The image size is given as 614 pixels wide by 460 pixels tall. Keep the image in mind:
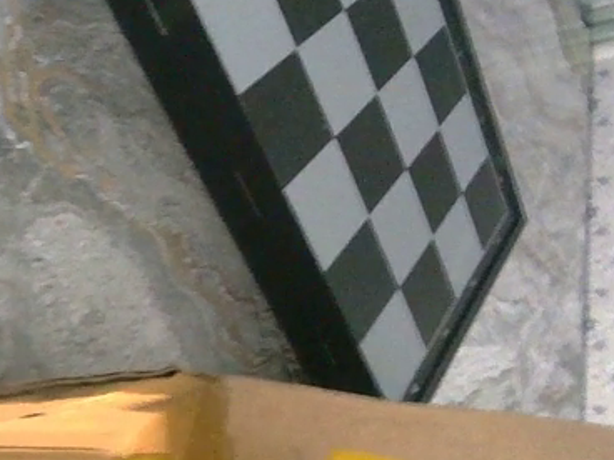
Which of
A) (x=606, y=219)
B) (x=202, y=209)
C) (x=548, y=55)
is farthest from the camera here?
(x=606, y=219)

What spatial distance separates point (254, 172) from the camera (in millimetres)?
249

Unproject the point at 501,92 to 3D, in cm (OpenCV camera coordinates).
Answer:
(14.2, -10.1, 50.2)

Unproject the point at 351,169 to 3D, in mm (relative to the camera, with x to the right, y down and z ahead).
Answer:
(18, -26, 282)

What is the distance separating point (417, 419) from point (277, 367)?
0.580ft

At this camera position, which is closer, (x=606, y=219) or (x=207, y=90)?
(x=207, y=90)

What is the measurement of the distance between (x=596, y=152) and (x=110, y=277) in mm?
621

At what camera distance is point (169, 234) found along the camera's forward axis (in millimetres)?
256

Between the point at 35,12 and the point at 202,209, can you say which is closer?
the point at 35,12

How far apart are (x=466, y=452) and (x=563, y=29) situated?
561mm

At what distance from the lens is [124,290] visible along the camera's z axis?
0.24m

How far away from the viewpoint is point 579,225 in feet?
2.05

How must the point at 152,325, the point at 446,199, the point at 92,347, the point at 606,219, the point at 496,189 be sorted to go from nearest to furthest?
the point at 92,347 → the point at 152,325 → the point at 446,199 → the point at 496,189 → the point at 606,219

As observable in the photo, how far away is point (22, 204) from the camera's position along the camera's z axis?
20.8 centimetres

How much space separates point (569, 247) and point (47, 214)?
505mm

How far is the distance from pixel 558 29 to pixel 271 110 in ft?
1.46

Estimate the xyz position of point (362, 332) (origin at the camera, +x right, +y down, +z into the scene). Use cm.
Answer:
(2.3, 4.4, 28.4)

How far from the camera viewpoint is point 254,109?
23.7 cm

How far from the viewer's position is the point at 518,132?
52.4 centimetres

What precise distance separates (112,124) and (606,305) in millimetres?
591

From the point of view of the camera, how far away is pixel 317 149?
26.5cm

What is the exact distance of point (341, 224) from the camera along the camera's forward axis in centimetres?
27.6
